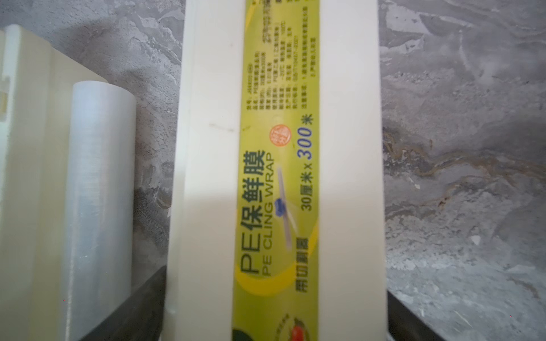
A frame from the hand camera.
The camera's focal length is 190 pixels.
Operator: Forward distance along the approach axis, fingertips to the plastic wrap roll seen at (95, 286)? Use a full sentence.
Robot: The forward offset of the plastic wrap roll seen at (95, 286) from the gripper's fingertips along the tool axis is 1.3 in.
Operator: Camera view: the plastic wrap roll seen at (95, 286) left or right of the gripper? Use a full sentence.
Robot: The side of the gripper that the plastic wrap roll seen at (95, 286) is on is the left.
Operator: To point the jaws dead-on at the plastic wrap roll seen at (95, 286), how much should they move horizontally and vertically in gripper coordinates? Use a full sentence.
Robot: The in-plane displacement from the gripper axis to the plastic wrap roll seen at (95, 286) amounts to 5.3 in left and 2.4 in down.
